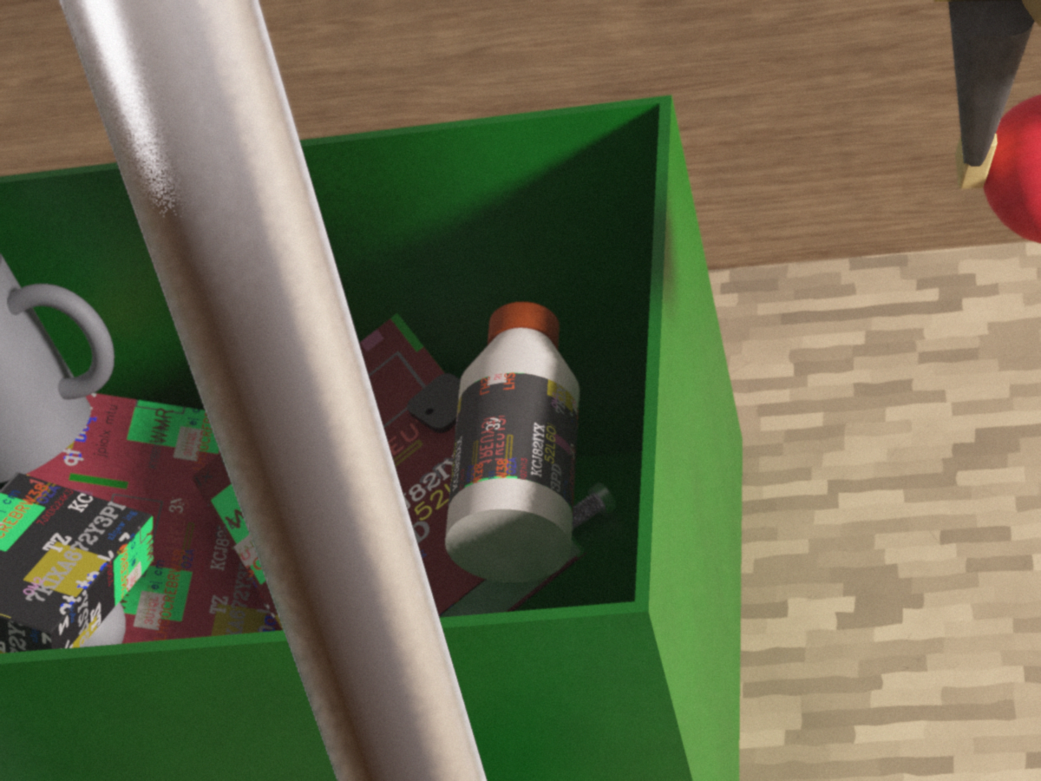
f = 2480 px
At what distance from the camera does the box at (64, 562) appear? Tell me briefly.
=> 105.0 cm or so.
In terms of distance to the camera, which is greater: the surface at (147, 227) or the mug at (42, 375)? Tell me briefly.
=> The mug at (42, 375).
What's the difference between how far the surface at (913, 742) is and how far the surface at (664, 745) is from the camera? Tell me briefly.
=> 15.3 cm.
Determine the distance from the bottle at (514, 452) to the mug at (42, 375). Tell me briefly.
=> Roughly 27.3 cm.
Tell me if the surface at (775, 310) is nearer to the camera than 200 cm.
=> yes
